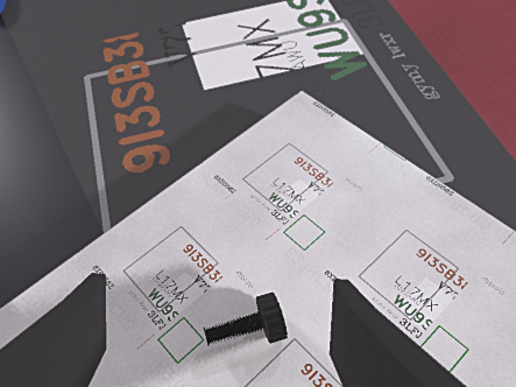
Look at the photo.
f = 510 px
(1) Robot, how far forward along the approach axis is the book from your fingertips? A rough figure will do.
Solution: 0.04 metres.
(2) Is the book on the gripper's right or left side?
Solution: Right.
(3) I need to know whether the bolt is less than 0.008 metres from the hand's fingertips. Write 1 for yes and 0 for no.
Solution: 0
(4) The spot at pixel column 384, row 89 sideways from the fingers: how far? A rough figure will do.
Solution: Right: 0.08 metres.
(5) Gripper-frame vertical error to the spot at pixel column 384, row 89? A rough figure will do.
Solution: Up: 0.06 metres.
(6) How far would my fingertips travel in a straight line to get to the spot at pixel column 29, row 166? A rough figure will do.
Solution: 0.15 metres.
